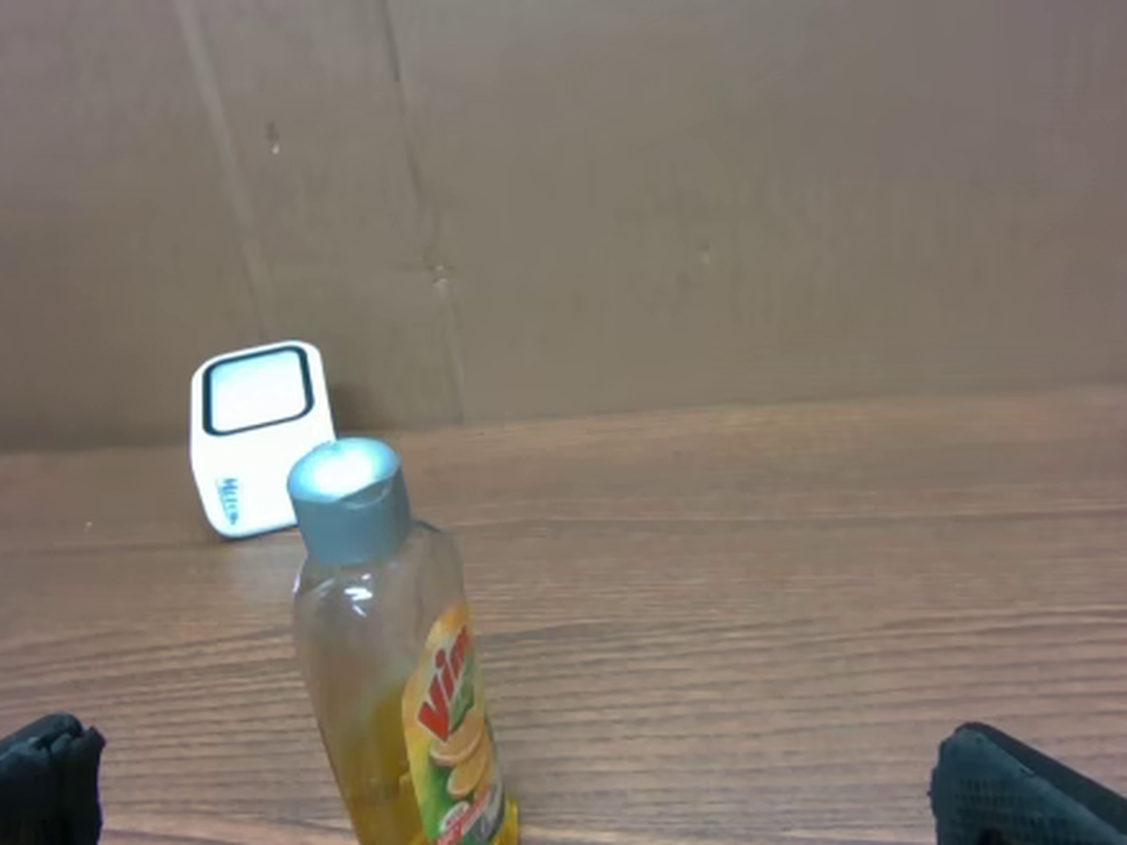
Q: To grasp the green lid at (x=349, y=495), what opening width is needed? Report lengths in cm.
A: 3.0 cm.
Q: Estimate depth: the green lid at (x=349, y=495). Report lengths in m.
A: 0.216 m.
